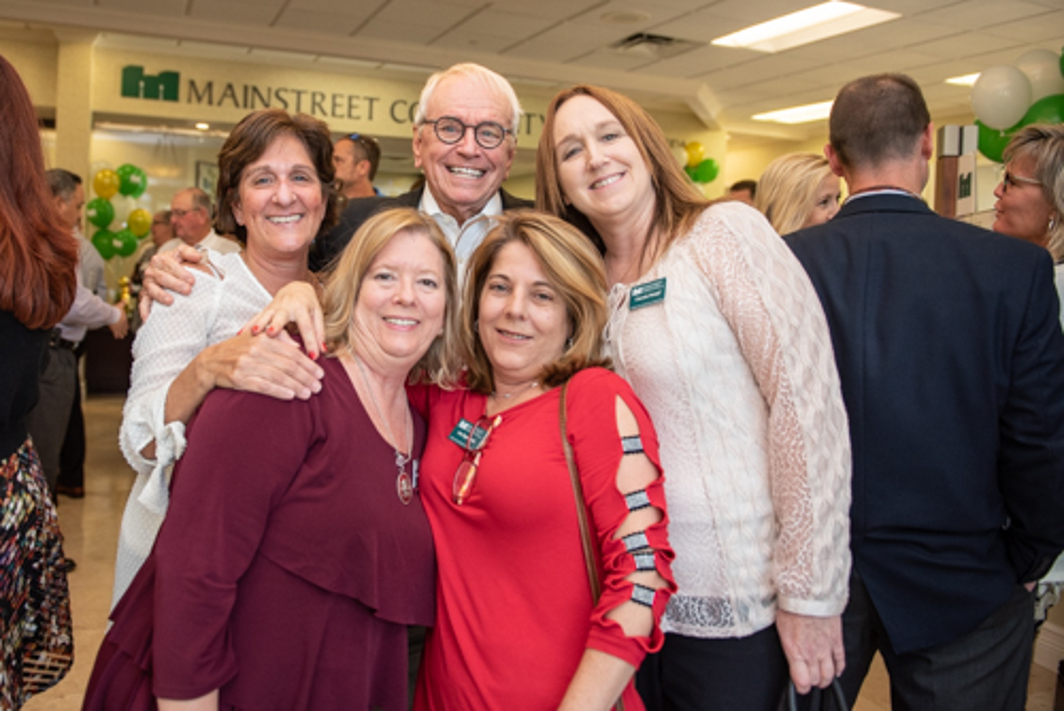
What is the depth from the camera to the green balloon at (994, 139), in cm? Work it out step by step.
Edges: (974, 123), (1012, 132)
Actual size across the line of sight ≈ 25.2 cm
Size in pixels = √((1012 - 974)² + (132 - 123)²) = 39 px
Focal length ≈ 840 px
Depth = focal length × actual size / size in pixels = 840 × 25.2 / 39 = 542.8 cm
